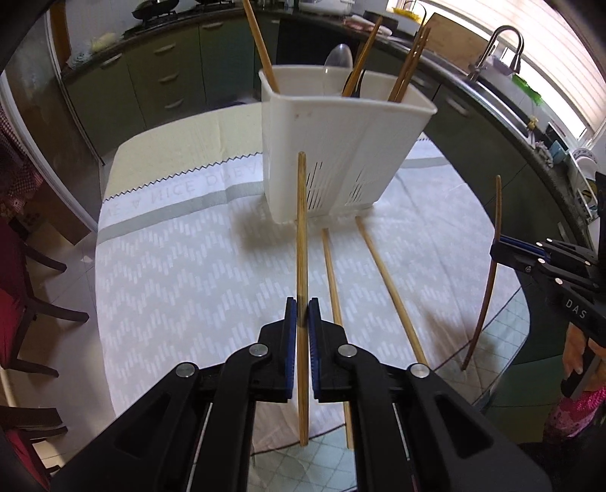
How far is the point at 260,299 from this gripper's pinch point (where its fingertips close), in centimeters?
10.4

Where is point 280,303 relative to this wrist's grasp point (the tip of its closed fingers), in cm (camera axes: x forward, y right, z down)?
(9.5, -2.0, 2.0)

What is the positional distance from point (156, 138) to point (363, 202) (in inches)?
13.95

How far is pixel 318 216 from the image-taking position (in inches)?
10.81

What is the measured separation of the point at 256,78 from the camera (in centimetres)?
142.5

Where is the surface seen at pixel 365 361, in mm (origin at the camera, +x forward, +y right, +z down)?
(72, 22, 39)

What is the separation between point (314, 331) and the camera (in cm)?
9.1

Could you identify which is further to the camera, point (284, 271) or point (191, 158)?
point (191, 158)

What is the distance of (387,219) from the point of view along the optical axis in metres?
0.287

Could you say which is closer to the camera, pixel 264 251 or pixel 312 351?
pixel 312 351

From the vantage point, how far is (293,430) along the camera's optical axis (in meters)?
0.171

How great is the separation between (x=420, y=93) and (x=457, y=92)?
683mm

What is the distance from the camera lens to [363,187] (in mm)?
238

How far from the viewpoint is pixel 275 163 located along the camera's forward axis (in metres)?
0.179

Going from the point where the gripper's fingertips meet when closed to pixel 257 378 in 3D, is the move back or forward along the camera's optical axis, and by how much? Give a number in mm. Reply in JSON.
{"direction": "back", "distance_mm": 61}

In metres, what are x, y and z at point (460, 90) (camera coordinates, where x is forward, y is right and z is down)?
(0.514, 0.544, -0.541)

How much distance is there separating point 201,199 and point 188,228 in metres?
0.043

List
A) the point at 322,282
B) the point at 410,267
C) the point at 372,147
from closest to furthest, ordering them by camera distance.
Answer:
the point at 372,147
the point at 322,282
the point at 410,267

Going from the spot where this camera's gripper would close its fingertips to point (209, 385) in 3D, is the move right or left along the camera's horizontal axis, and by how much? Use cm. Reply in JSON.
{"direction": "left", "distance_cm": 3.0}

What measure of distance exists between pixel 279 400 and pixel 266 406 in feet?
0.495

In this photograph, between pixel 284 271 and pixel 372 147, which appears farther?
pixel 284 271

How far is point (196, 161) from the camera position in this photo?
0.968 feet

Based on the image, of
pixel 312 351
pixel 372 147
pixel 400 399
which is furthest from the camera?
pixel 372 147

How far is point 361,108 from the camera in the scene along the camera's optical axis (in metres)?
0.137

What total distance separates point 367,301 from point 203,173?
0.261 m

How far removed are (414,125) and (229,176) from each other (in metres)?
0.228

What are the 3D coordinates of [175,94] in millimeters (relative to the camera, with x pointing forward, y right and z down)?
(1151, -848, -1047)
